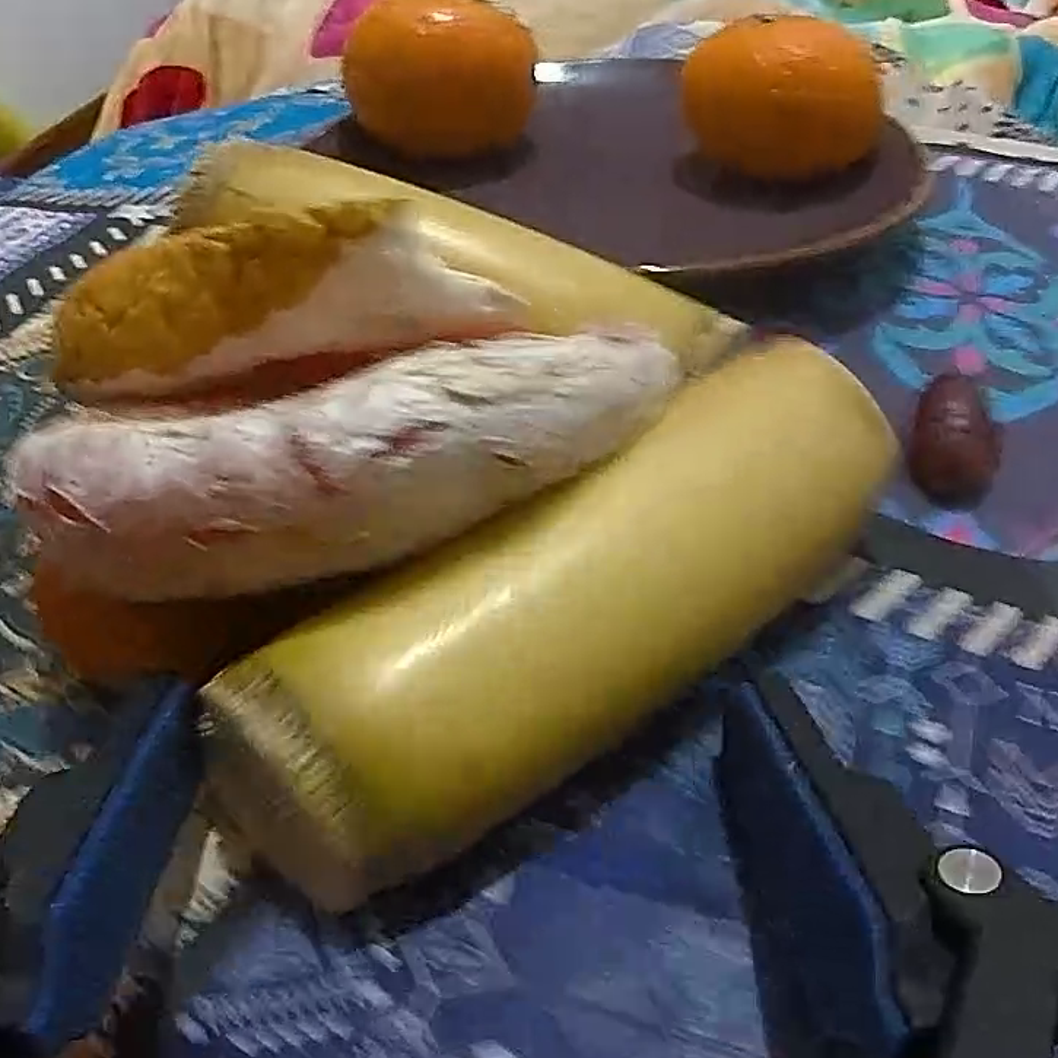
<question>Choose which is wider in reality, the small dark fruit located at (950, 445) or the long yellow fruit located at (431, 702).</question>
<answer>The long yellow fruit</answer>
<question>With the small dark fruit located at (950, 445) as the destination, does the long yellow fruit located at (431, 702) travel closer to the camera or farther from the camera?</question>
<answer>Farther</answer>
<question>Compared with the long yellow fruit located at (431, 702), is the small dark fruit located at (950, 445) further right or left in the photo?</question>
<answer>Right</answer>
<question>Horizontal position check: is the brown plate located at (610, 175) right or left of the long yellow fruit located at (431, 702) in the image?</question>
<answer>Right</answer>
